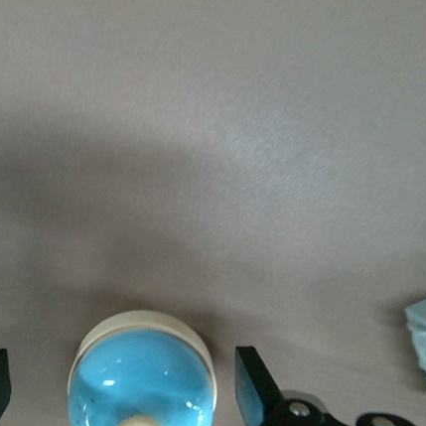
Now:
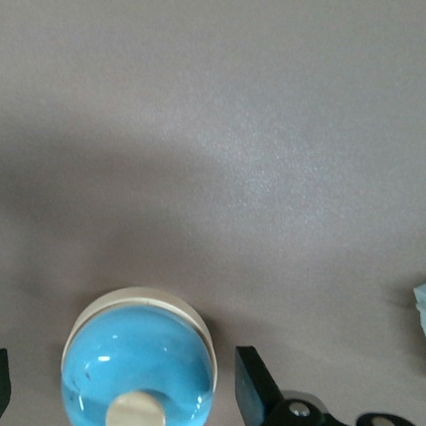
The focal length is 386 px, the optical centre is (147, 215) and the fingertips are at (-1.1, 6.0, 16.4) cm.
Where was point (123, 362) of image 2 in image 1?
[127, 386]
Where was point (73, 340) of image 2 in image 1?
[80, 362]
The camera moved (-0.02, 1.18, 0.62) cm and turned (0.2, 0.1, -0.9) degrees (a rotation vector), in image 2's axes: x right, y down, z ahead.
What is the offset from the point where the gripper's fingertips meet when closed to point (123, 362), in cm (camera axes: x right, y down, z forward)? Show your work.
Same point in image 1: (127, 386)
Lens distortion: small
Corrected for the turn = (127, 386) rotated by (-0.2, -0.1, 0.9) degrees = (124, 387)
Disparity in y = 387 − 362 = 25 px
Pixels from centre = 387 − 215 = 172 px
Depth = (focal length × move down − pixels from centre × move ahead) ÷ disparity = (386 × 1.18 − 172 × 0.62) ÷ 25 = (455.48 − 106.64) ÷ 25 = 348.84 ÷ 25 = 14.0 cm
Right of the camera = (x − centre x) × depth ÷ focal length = (123 − 147) × 14.0 ÷ 386 = -0.9 cm
Down from the camera = (y − centre y) × depth ÷ focal length = (362 − 215) × 14.0 ÷ 386 = 5.3 cm
Offset = (right, down, depth) − fingertips = (-0.9, 5.3, 14.0) − (-1.1, 6.0, 16.4) = (0.2, -0.7, -2.4) cm
Is that point where the fingertips would close? yes
